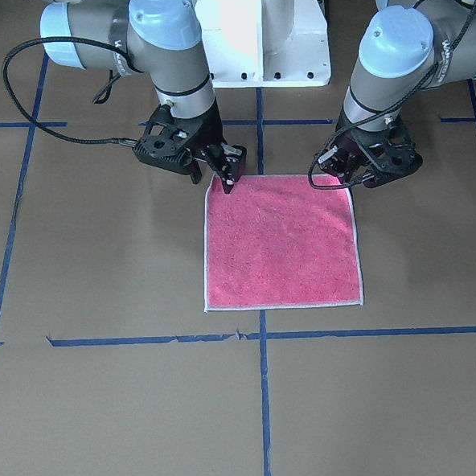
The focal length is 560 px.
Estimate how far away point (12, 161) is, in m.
0.938
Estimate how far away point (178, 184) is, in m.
0.933
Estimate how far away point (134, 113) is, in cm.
99.5
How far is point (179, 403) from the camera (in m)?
0.788
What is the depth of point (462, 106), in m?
1.027
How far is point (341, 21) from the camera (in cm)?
110.7
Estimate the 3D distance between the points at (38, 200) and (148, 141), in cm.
29.4
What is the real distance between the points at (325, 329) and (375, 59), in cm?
39.4
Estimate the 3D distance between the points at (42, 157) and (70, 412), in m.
0.443
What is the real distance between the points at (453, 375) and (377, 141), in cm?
35.8
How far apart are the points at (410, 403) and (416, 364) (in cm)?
5.8
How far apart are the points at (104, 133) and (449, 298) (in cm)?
65.1
